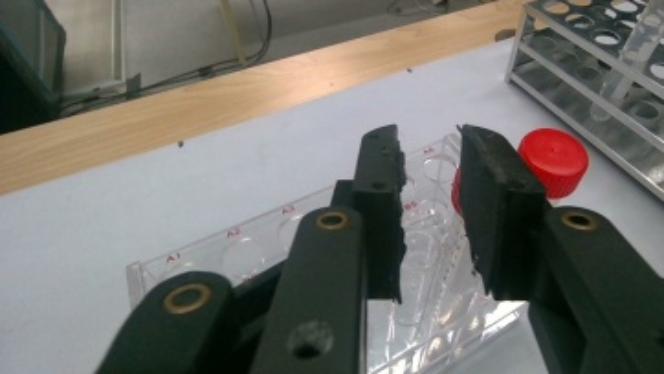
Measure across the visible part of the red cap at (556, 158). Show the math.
True span ≈ 2.0 cm
Opposite edges: (539, 131), (575, 186)
Span in pixels = √((575 − 539)² + (186 − 131)²) = 66 px
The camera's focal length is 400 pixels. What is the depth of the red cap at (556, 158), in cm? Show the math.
Depth = focal length × true span / span in pixels = 400 × 2.0 / 66 = 12.1 cm
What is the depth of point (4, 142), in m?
0.327
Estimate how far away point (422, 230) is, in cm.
16.8
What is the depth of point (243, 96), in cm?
37.1
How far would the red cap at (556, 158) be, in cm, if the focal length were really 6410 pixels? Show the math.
Depth = focal length × true span / span in pixels = 6410 × 2.0 / 66 = 194.2 cm
